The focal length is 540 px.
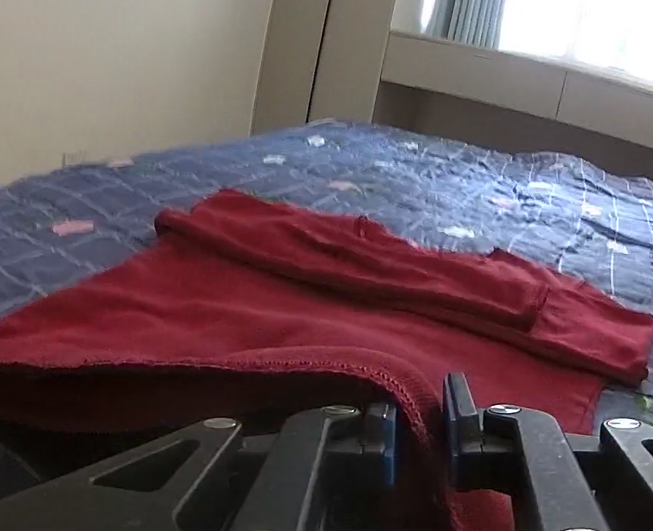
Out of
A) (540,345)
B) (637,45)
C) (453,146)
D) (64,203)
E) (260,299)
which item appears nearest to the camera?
(540,345)

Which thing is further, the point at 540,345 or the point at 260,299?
the point at 260,299

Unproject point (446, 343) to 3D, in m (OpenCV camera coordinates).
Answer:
(0.088, 0.058, 0.396)

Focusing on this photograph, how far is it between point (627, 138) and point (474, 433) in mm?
1949

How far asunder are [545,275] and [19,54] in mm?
1399

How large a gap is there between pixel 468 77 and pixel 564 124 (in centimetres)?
42.5

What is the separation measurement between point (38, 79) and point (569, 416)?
152.3cm

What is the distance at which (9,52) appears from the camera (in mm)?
1196

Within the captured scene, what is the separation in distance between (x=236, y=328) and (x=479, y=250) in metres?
0.360

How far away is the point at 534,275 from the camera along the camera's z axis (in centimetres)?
54.4

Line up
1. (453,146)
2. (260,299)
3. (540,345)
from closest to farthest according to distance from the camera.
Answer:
(540,345)
(260,299)
(453,146)

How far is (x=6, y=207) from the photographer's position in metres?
0.549

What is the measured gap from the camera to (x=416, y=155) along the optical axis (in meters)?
1.220

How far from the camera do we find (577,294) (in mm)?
496

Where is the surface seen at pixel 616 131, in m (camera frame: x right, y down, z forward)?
(1.009, -0.479, 1.697)

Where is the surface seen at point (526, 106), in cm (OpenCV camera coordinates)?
(71.1, -57.9, 182.6)

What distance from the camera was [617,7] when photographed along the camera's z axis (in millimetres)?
1986

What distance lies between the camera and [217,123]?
6.971 feet

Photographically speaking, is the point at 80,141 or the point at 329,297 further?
the point at 80,141

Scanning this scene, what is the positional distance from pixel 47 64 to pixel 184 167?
34.72 inches

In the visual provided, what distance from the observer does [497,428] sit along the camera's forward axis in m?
0.095

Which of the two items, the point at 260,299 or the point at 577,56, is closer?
the point at 260,299

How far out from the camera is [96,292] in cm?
38.5
